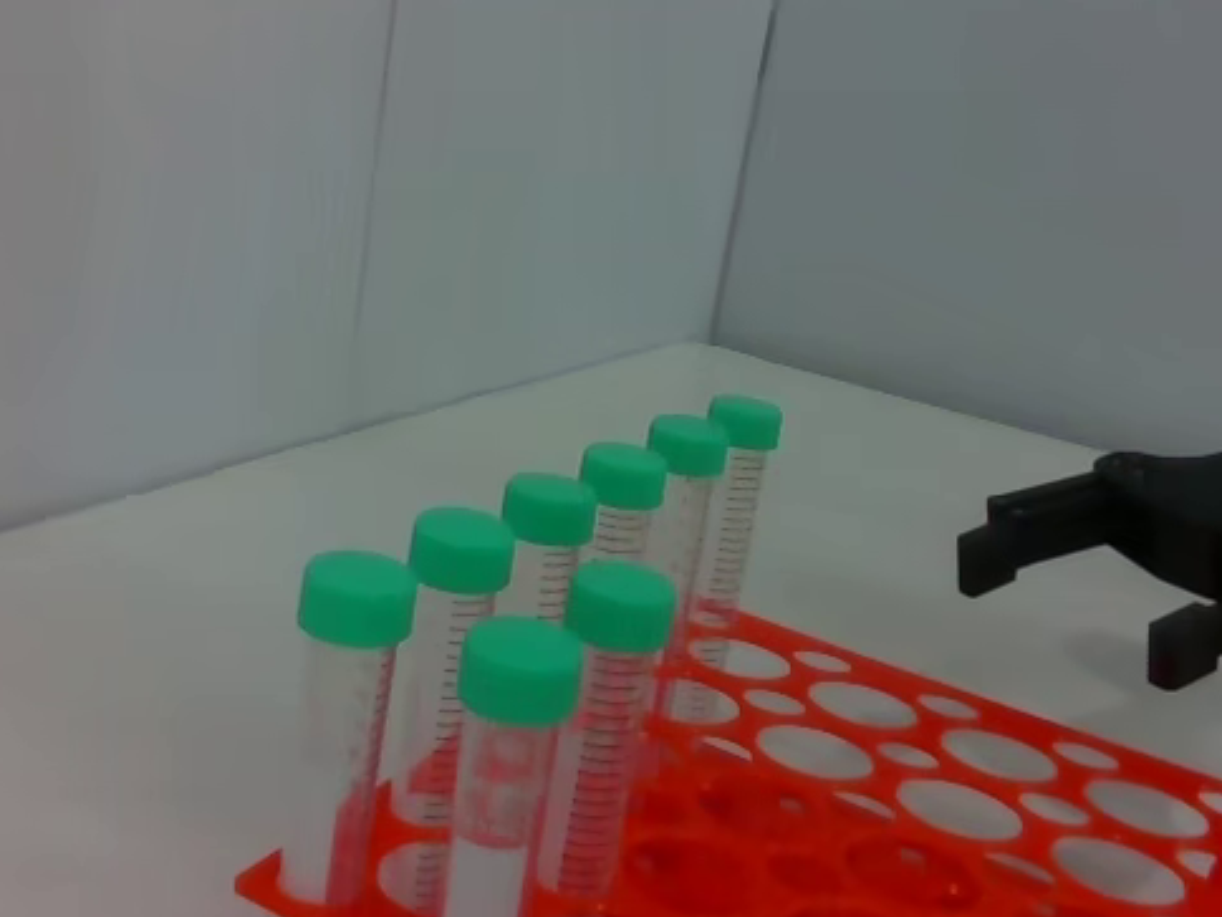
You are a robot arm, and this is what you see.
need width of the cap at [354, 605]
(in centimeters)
2.1 cm
